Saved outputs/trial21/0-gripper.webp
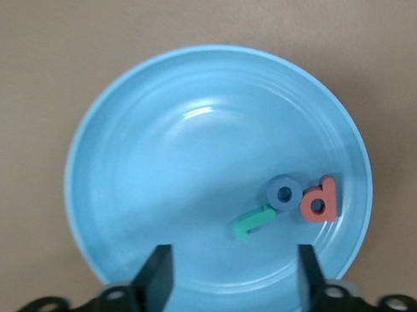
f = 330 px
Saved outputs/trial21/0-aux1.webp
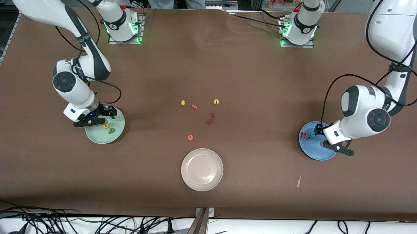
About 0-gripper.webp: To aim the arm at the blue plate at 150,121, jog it 6.1 centimeters to the left and 6.5 centimeters up.
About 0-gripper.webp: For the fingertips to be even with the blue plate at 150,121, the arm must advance 6.5 centimeters.
